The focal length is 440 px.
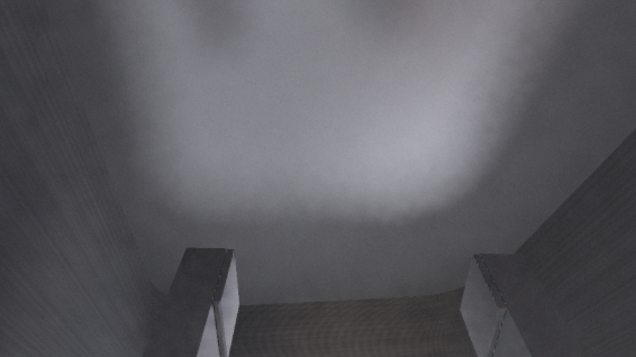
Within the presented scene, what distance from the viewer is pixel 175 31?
0.118 meters

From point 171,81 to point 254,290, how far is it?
0.154 metres

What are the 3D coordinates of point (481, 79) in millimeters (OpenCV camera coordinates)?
(53, -32, 145)

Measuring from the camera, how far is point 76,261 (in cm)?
12.7

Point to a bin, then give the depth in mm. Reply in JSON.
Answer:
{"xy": [296, 162], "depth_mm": 167}

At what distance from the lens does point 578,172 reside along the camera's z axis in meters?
0.195

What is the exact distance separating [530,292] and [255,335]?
0.191 metres

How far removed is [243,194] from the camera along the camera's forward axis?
179 millimetres

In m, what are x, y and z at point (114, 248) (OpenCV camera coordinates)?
(-0.077, 0.027, 0.165)

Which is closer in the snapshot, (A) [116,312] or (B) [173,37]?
(B) [173,37]

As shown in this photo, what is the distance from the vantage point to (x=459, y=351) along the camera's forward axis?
0.266 meters

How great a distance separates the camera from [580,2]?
0.126 meters

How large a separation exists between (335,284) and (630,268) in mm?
141

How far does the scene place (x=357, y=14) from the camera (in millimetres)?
120

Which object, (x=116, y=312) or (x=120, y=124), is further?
(x=116, y=312)

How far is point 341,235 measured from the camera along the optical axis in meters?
0.215

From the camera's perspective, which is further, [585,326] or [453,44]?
[585,326]

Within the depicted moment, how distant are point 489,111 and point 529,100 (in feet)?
0.045
